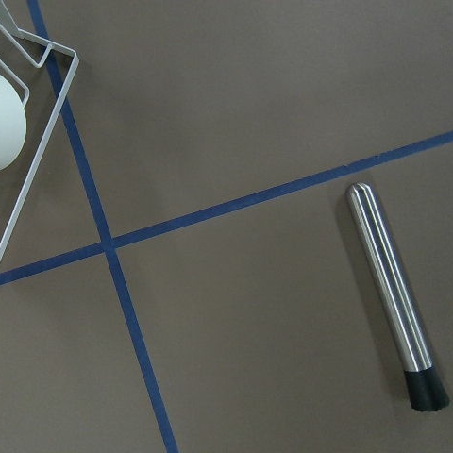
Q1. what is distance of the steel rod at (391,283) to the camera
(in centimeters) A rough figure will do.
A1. roughly 40 cm

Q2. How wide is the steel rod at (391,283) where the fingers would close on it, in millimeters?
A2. roughly 28 mm

